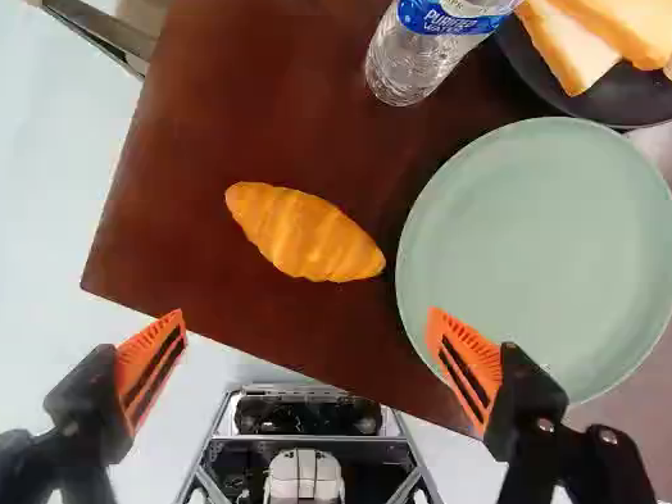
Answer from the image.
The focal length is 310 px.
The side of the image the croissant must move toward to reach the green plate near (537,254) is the right.
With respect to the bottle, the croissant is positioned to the left in the frame.
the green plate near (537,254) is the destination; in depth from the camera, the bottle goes farther
